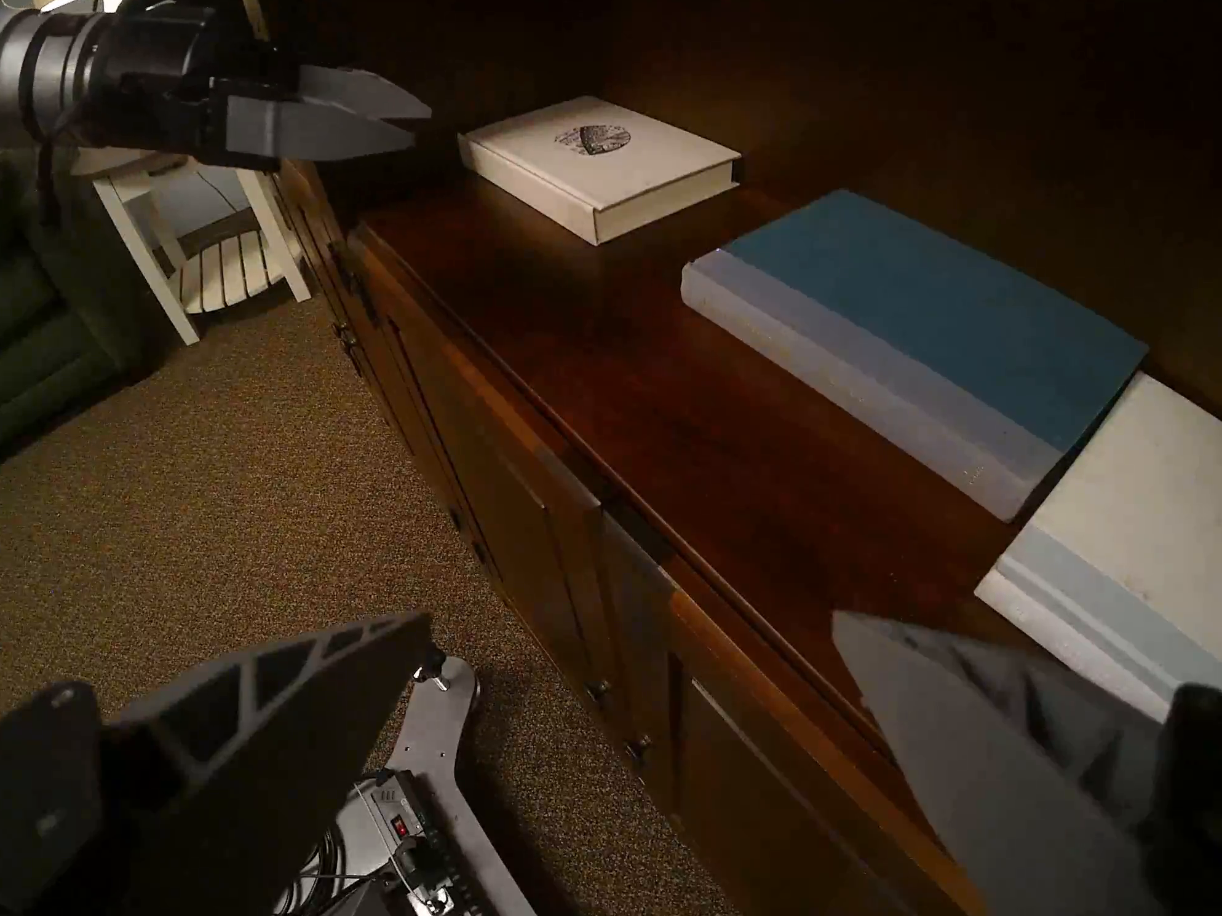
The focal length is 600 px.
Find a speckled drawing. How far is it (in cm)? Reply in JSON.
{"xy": [590, 141], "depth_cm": 53.2}
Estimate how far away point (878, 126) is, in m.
0.387
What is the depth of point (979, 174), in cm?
34.8
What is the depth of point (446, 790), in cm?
82.2
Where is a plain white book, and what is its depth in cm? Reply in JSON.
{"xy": [1180, 560], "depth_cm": 23.3}
